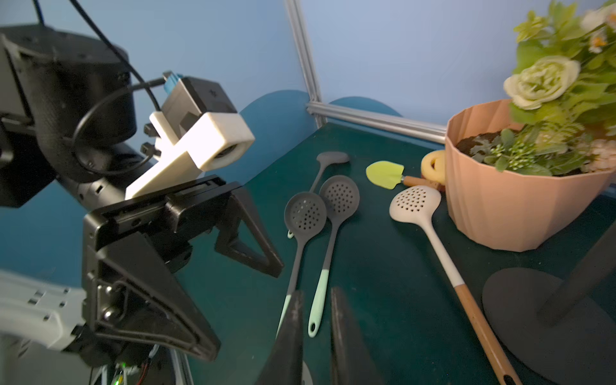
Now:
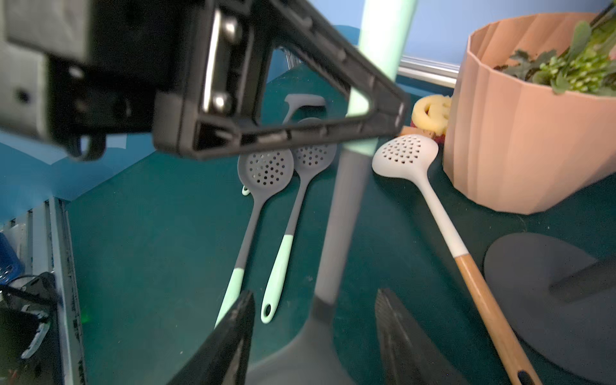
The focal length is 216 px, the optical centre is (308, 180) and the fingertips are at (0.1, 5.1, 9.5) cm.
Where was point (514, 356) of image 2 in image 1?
[500, 364]
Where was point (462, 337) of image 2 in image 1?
[463, 350]
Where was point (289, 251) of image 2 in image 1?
[326, 282]
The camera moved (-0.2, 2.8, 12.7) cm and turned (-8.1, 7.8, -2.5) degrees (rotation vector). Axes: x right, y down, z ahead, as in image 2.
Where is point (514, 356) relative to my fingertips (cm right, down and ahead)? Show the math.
Same point in image 1: (500, 364)
Lens distortion: small
Corrected for the turn = (500, 364) rotated by (8.1, -7.8, 2.5) degrees = (432, 309)
Disparity in x = 432 − 514 = -82 px
Pixels from centre = 432 − 308 = 124 px
Depth = (focal length × move right − pixels from centre × move ahead) ÷ disparity = (216 × (-0.2) − 124 × 12.7) ÷ (-82) = (-43.2 − 1574.8) ÷ (-82) = -1618 ÷ (-82) = 19.7 cm
Right of the camera ≈ 18.8 cm
Down from the camera ≈ 15.1 cm
Offset = (right, down, depth) − fingertips = (18.8, 15.1, 19.7) − (0.1, 5.1, 9.5) = (18.7, 10.0, 10.2) cm
Between the fingers? no
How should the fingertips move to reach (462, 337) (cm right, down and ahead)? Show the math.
Same point in image 1: (463, 350)
Lens distortion: small
Corrected for the turn = (463, 350) rotated by (8.1, -7.8, 2.5) degrees = (406, 300)
Disparity in x = 406 − 462 = -56 px
Pixels from centre = 406 − 308 = 98 px
Depth = (focal length × move right − pixels from centre × move ahead) ÷ disparity = (216 × (-0.2) − 98 × 12.7) ÷ (-56) = (-43.2 − 1244.6) ÷ (-56) = -1287.8 ÷ (-56) = 23.0 cm
Right of the camera ≈ 16.4 cm
Down from the camera ≈ 15.7 cm
Offset = (right, down, depth) − fingertips = (16.4, 15.7, 23.0) − (0.1, 5.1, 9.5) = (16.3, 10.6, 13.5) cm
Between the fingers? no
